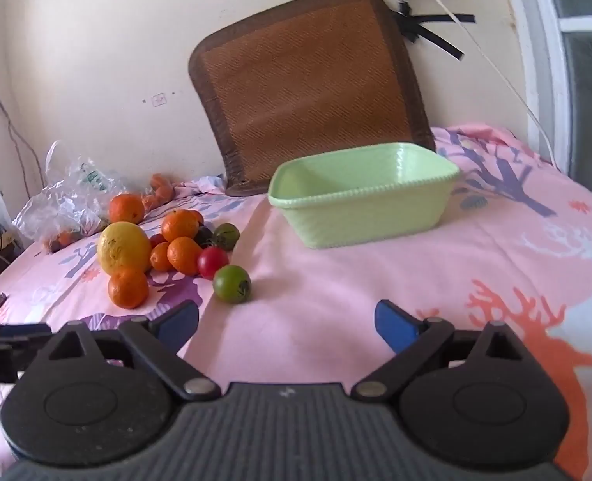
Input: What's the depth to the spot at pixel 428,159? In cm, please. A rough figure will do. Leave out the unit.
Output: 29
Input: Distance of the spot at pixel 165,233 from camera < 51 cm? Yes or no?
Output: yes
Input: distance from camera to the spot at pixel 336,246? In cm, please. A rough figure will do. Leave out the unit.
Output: 25
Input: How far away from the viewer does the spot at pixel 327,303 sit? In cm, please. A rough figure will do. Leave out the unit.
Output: 19
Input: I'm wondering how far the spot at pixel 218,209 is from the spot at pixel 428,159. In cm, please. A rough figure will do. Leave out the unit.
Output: 31
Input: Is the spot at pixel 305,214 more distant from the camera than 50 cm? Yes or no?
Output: no
